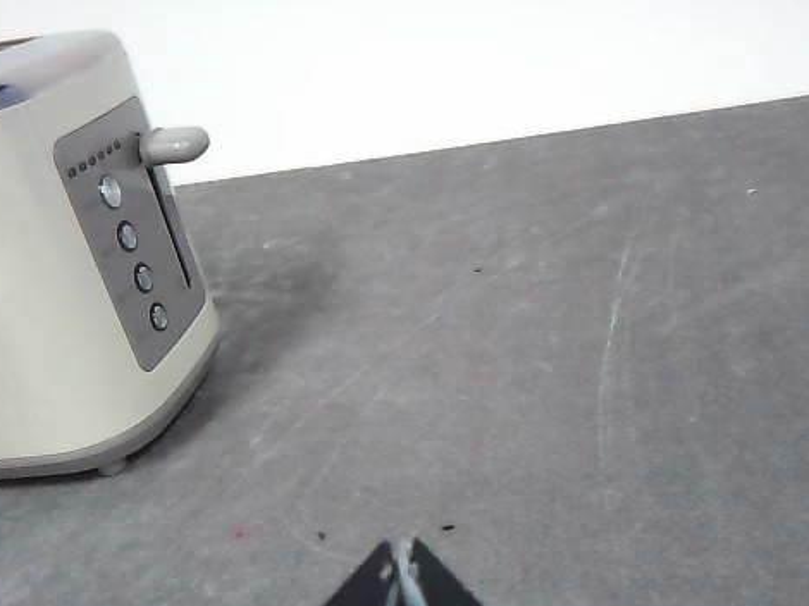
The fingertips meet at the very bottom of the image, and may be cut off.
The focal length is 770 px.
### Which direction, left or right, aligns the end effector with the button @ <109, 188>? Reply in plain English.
Left for the button @ <109, 188>.

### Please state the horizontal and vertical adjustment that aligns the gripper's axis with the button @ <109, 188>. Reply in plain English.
It's 0.130 meters left and 0.039 meters up in the gripper's frame.

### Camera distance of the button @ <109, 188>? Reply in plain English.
About 0.345 meters from the camera.

